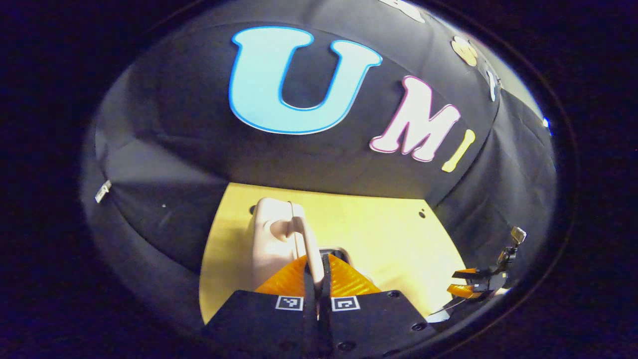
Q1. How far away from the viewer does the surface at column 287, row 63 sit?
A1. 21.2 cm

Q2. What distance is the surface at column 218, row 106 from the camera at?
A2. 26.5 cm

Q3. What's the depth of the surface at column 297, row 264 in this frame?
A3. 11.0 cm

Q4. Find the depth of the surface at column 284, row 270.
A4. 9.9 cm

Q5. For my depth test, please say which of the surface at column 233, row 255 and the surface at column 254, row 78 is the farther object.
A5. the surface at column 233, row 255

